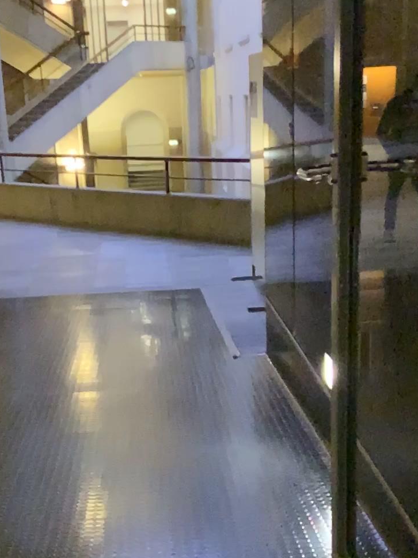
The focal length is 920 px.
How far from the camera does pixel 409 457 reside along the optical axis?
9.05 feet

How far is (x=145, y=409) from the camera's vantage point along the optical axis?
4.07 m

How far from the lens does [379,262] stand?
290 centimetres

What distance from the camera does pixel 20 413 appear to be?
4.02m

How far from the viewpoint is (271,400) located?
13.6ft

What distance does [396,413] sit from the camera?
2835 mm

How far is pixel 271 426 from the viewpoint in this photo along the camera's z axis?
12.6 feet

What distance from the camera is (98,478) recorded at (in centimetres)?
332
